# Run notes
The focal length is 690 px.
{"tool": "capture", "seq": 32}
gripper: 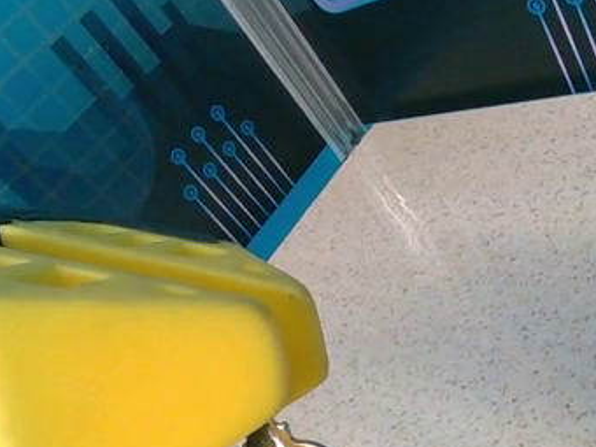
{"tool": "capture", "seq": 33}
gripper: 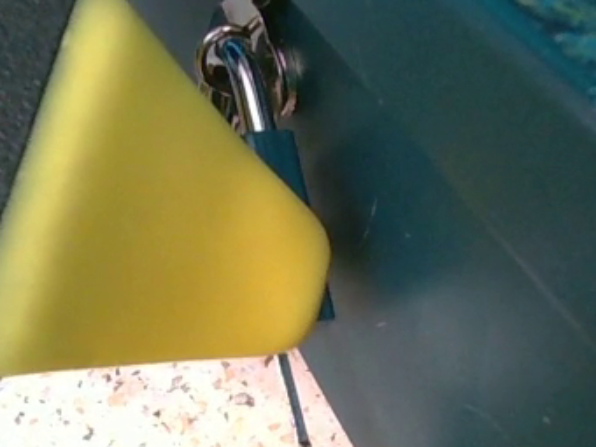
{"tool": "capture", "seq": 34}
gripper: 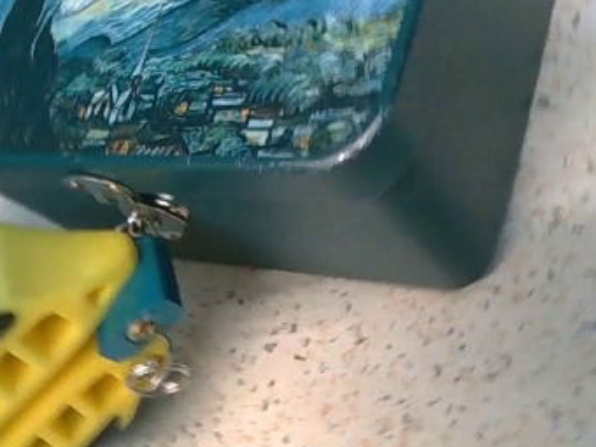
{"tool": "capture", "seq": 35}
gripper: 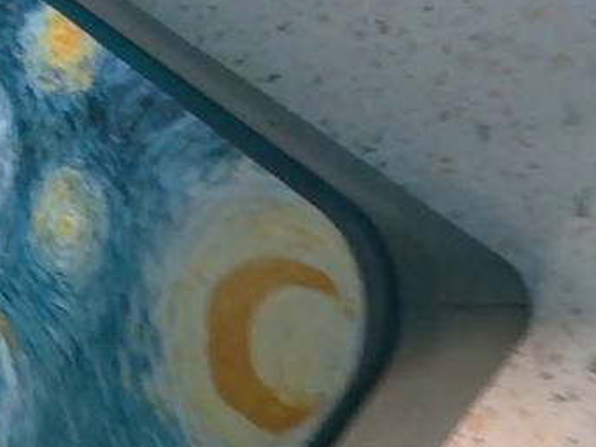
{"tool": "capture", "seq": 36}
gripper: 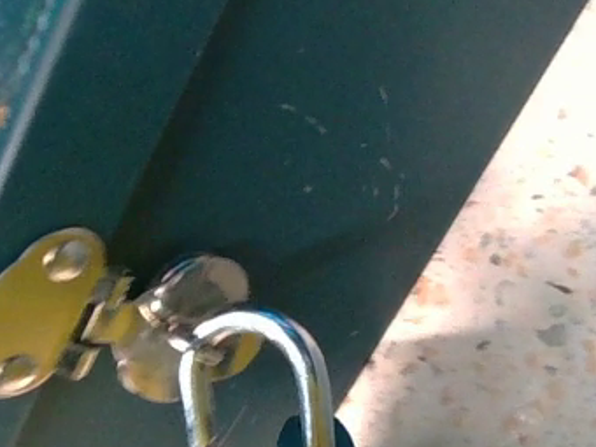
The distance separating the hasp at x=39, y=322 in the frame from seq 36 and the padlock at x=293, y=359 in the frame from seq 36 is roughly 1.2 inches.
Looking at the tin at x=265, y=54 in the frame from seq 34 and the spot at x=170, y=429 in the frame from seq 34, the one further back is the spot at x=170, y=429 in the frame from seq 34.
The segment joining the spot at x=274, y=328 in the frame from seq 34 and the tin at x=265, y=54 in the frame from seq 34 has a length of 3.8 inches.
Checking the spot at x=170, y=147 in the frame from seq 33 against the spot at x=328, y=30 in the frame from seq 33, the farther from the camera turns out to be the spot at x=328, y=30 in the frame from seq 33.
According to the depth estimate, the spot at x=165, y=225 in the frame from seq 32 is 30.6 inches from the camera.
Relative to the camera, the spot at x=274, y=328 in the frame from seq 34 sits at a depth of 8.6 inches.
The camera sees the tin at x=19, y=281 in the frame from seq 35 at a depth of 3.9 inches.
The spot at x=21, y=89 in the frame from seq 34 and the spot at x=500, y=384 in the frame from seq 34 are 6.1 inches apart.
